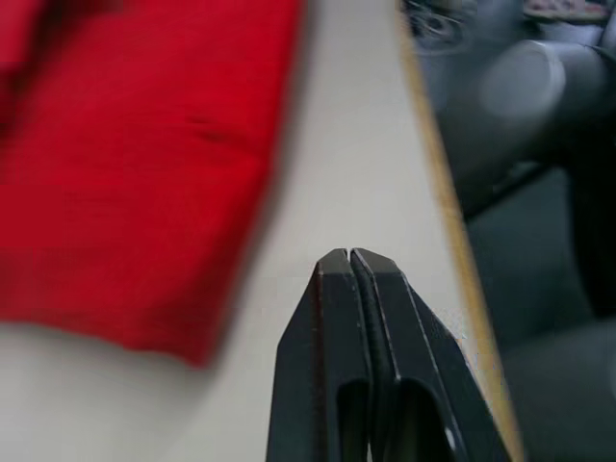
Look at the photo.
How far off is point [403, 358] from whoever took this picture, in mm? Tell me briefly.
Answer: About 59 mm.
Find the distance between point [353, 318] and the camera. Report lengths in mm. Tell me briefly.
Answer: About 66 mm.
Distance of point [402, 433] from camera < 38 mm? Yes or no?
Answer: no
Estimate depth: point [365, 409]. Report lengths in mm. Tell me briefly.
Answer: Approximately 60 mm.
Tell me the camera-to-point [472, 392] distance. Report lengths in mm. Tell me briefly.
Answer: Around 57 mm.
